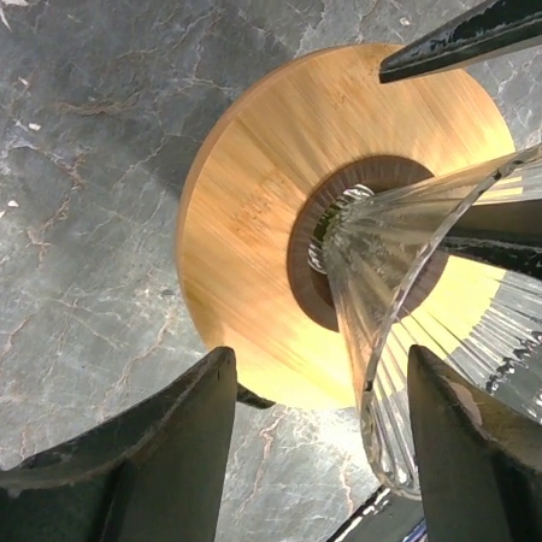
Prompt: How far should I advance the hand so its fingertips are level with the round wooden collar in mm?
Response: Approx. 44mm

